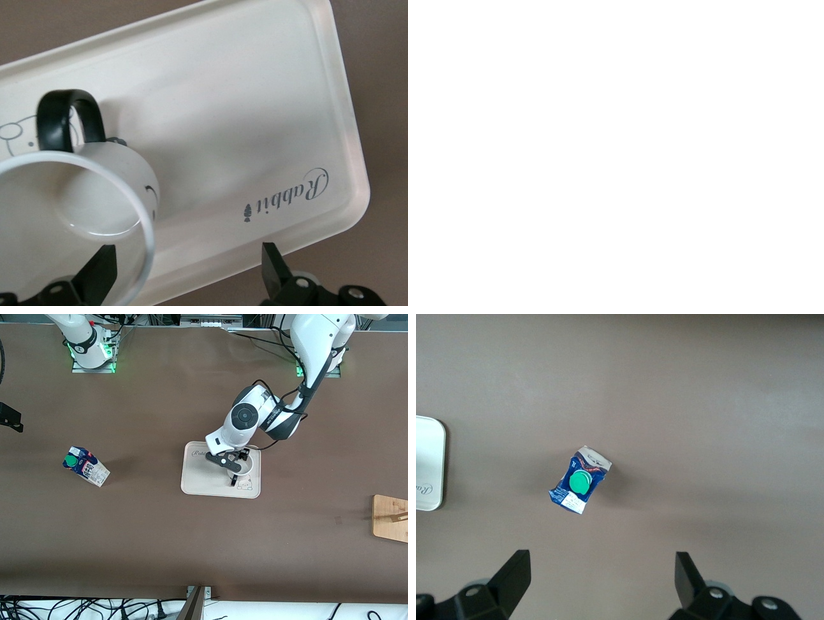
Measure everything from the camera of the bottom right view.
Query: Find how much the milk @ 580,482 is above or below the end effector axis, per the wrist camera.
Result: up by 0.015 metres
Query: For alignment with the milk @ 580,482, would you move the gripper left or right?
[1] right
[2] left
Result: [2]
